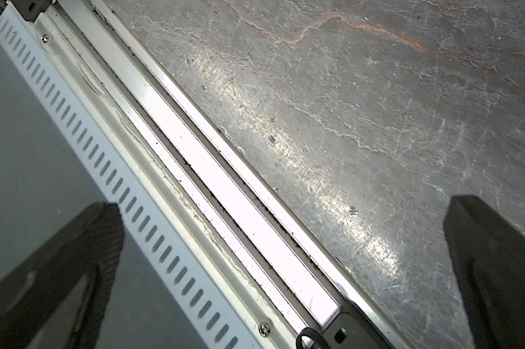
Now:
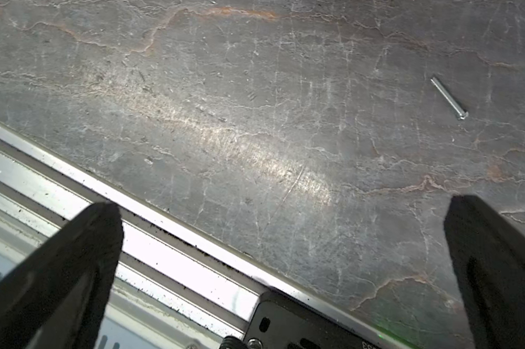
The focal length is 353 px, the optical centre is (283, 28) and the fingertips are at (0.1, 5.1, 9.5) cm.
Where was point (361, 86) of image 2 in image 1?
[498, 141]
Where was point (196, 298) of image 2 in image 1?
[279, 282]
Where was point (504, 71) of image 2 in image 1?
out of view
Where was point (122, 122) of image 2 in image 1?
[258, 98]
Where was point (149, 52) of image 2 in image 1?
[297, 46]
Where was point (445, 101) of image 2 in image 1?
out of view
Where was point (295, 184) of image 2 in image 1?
[403, 213]
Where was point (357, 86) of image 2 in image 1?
[493, 139]
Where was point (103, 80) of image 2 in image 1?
[251, 58]
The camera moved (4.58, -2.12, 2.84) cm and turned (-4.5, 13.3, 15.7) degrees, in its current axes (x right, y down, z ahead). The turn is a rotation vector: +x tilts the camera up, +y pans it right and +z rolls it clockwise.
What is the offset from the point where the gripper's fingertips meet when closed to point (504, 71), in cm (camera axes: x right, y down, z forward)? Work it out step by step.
In image 1: out of view, so can't triangulate
Depth ≈ 24.7 cm
Right of the camera ≈ 15.5 cm
Down from the camera ≈ 2.8 cm
From the fingertips = (right, down, depth) - fingertips = (15.5, 2.8, 24.7) - (0.1, 5.1, 9.5) = (15.4, -2.3, 15.2) cm
Between the fingers? no
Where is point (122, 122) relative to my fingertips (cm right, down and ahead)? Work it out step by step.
In image 1: (258, 98)
Lens distortion: small
With the camera's turn undone = (258, 98) rotated by (4.5, -13.3, -15.7) degrees = (192, 88)
Shift in x = 192 - 122 = 70 px
Pixels from centre = 192 - 283 = -91 px
Depth = (focal length · move right - pixels from centre · move ahead) / shift = (353 · 4.58 - (-91) · 2.84) / 70 = (1616.74 - (-258.44)) / 70 = 1875.18 / 70 = 26.8 cm
Right of the camera ≈ -12.3 cm
Down from the camera ≈ 6.7 cm
From the fingertips = (right, down, depth) - fingertips = (-12.3, 6.7, 26.8) - (0.1, 5.1, 9.5) = (-12.4, 1.6, 17.3) cm
Between the fingers? no
